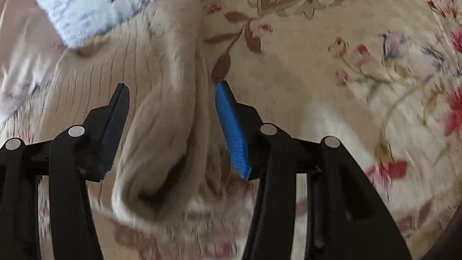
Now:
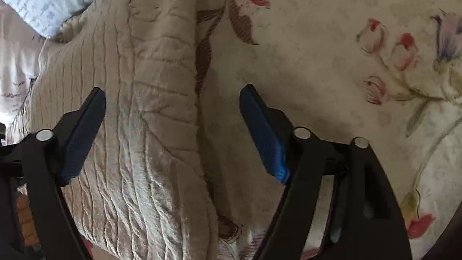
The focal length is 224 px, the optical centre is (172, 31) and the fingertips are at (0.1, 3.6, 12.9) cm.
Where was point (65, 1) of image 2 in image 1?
[105, 15]
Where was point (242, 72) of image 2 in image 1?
[253, 73]
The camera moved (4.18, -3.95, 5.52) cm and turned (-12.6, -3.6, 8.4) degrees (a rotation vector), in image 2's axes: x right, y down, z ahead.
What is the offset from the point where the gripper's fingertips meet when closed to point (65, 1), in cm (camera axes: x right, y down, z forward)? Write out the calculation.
Same point in image 1: (105, 15)
Lens distortion: too large to triangulate
Depth: about 22.8 cm
Right of the camera: about -12.0 cm
Down from the camera: about -3.3 cm
From the fingertips = (right, down, depth) - fingertips = (-12.0, -3.3, 22.8) - (0.1, 3.6, 12.9) = (-12.1, -6.9, 9.9) cm
If I closed now, would that point be between the fingertips? no
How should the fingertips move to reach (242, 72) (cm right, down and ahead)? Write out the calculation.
Same point in image 1: (253, 73)
Lens distortion: small
Corrected for the turn = (253, 73) rotated by (12.6, 3.6, -8.4) degrees = (270, 10)
Parallax in y = 10 - 72 = -62 px
Pixels from centre = 10 - 31 = -21 px
Depth = (focal length * move down - pixels from centre * move ahead) / parallax = (224 * (-3.95) - (-21) * 5.52) / (-62) = (-884.8 - (-115.92)) / (-62) = -768.88 / (-62) = 12.4 cm
Right of the camera: about 4.1 cm
Down from the camera: about 2.4 cm
From the fingertips = (right, down, depth) - fingertips = (4.1, 2.4, 12.4) - (0.1, 3.6, 12.9) = (4.0, -1.2, -0.5) cm
If I closed now, would that point be between the fingertips? maybe
